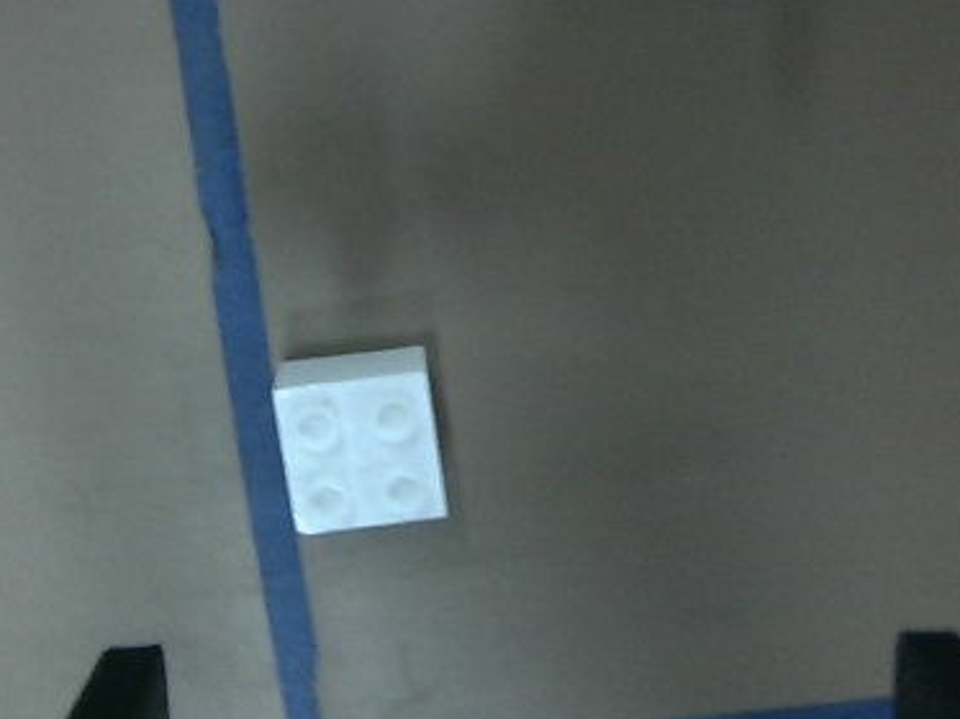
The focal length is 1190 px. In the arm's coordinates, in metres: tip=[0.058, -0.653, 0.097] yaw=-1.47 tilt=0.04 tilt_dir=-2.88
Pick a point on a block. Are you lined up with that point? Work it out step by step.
Block: pixel (365, 442)
Going straight down, the gripper lands at: (486, 426)
Gap right in the picture ≈ -0.026 m
Gap up in the picture ≈ 0.004 m
Picture right, in the arm's axes = (cos(yaw), sin(yaw)) = (cos(-1.47), sin(-1.47)) = (0.101, -0.995)
Picture up, in the arm's axes = (-sin(yaw), cos(yaw)) = (0.995, 0.101)
Move = gap right × picture right + gap up × picture up = -0.026 × (0.101, -0.995) + 0.004 × (0.995, 0.101) = (0.001, 0.026) m
Goal = tip + move = (0.058, -0.653) + (0.001, 0.026) = (0.059, -0.627) m
Length of the move = √(0.001² + 0.026²) = 0.026 m
Lined up (within 0.02 m)? 0.026 ≥ 0.02, so no
